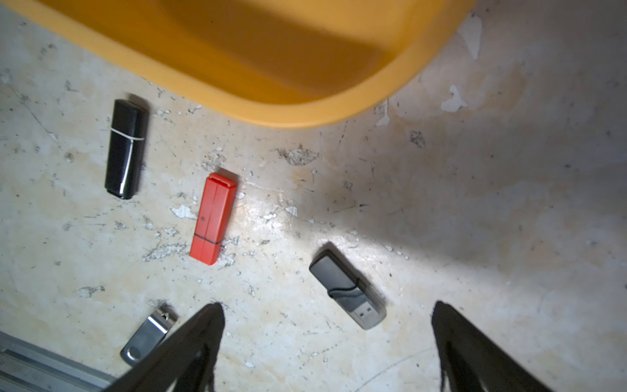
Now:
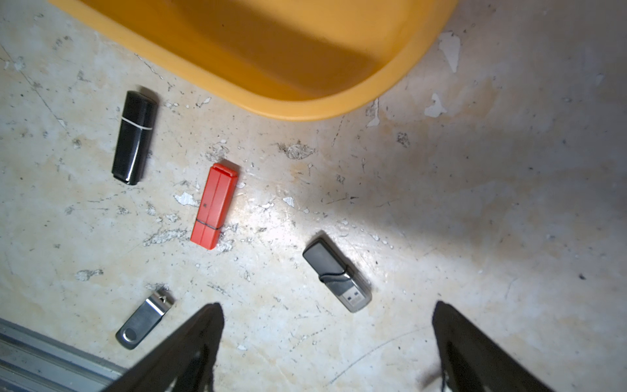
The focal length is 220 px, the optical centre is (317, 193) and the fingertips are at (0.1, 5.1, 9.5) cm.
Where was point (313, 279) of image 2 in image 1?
[321, 293]
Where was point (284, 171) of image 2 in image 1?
[286, 179]
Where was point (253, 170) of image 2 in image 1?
[253, 179]
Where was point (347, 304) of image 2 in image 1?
[360, 320]
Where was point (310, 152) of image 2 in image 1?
[313, 157]
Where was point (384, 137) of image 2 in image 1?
[395, 137]
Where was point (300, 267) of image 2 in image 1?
[307, 281]
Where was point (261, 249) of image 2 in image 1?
[264, 262]
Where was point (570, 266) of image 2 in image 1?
[616, 275]
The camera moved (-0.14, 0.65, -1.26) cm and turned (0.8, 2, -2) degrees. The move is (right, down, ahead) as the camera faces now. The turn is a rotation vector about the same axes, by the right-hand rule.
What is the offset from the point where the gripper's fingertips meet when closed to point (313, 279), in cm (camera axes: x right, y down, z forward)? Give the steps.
In image 1: (321, 293)
Lens distortion: small
With the camera's turn undone = (321, 293) rotated by (-0.8, -2, 2) degrees = (310, 297)
Shift in y = 297 − 279 = 18 px
Pixels from centre = 297 − 193 = 104 px
Depth = (focal length × move down − pixels from centre × move ahead) ÷ shift = (220 × 0.65 − 104 × (-1.26)) ÷ 18 = (143 − (-131.04)) ÷ 18 = 274.04 ÷ 18 = 15.2 cm
Right of the camera ≈ -0.3 cm
Down from the camera ≈ 5.5 cm
Offset = (right, down, depth) − fingertips = (-0.3, 5.5, 15.2) − (0.1, 5.1, 9.5) = (-0.4, 0.4, 5.7) cm
Between the fingers? no
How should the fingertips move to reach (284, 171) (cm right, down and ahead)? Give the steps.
In image 1: (286, 179)
Lens distortion: small, but non-square pixels can throw off triangulation
Depth ≈ 14.3 cm
Right of the camera = (x − centre x) × depth ÷ focal length = (284 − 317) × 14.3 ÷ 220 = -2.1 cm
Down from the camera = (y − centre y) × depth ÷ focal length = (171 − 193) × 14.3 ÷ 220 = -1.4 cm
Offset = (right, down, depth) − fingertips = (-2.1, -1.4, 14.3) − (0.1, 5.1, 9.5) = (-2.2, -6.5, 4.8) cm
Between the fingers? no
